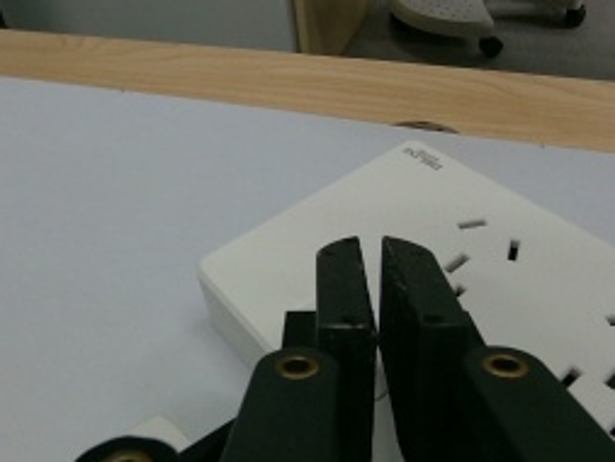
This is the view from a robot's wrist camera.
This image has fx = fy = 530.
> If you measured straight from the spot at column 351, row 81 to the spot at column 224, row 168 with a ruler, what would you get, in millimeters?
Around 121 millimeters, point to point.
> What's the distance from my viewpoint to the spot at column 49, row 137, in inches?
About 9.7 inches from the camera.
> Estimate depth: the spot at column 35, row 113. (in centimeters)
About 26.6 centimeters.
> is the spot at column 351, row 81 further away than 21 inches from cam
No
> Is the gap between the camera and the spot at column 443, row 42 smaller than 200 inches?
Yes
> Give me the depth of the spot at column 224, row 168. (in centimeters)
The depth is 21.5 centimeters.
